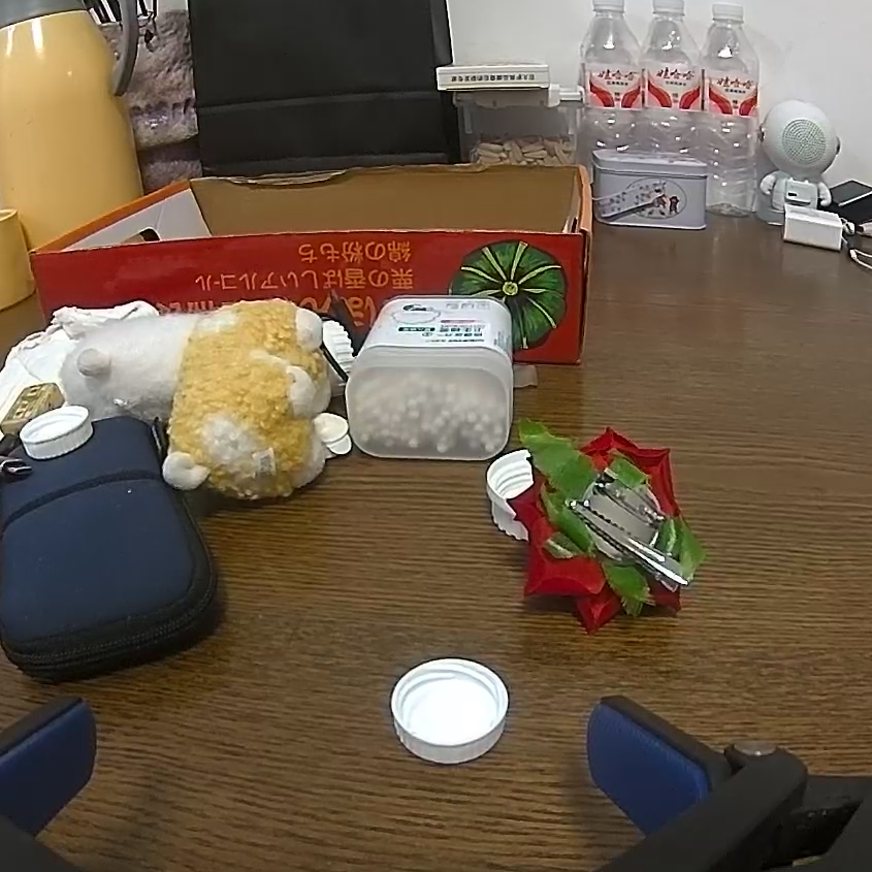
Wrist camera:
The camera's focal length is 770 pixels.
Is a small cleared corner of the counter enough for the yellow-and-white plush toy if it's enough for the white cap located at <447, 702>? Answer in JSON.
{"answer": "no"}
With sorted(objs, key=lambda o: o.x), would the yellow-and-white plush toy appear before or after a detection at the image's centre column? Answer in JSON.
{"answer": "before"}
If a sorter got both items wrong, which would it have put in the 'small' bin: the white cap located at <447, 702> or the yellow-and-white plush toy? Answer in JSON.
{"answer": "the yellow-and-white plush toy"}
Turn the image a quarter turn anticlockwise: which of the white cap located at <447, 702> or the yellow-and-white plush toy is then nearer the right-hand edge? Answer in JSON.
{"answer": "the white cap"}
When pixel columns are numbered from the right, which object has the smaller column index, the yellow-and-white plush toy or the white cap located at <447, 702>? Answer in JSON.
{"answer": "the white cap"}
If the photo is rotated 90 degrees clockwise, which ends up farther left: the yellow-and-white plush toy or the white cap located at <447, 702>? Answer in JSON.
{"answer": "the white cap"}
